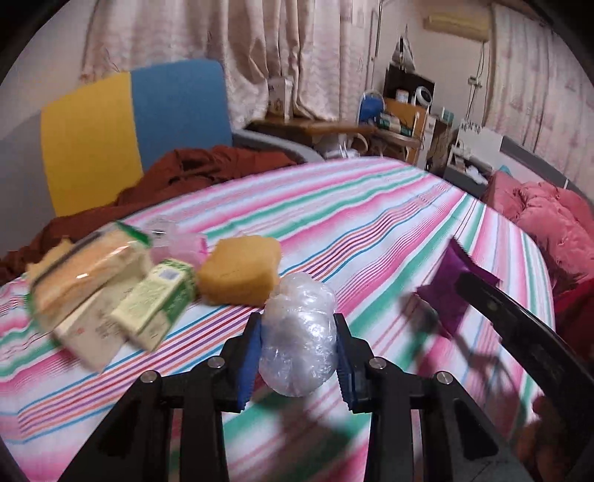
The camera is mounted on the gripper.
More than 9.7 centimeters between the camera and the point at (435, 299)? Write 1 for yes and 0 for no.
1
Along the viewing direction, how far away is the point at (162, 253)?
roughly 16.3 centimeters
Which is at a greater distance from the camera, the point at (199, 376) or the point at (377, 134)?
the point at (377, 134)
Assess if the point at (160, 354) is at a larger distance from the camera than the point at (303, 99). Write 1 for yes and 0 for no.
0
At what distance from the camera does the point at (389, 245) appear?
roughly 25.0 centimeters
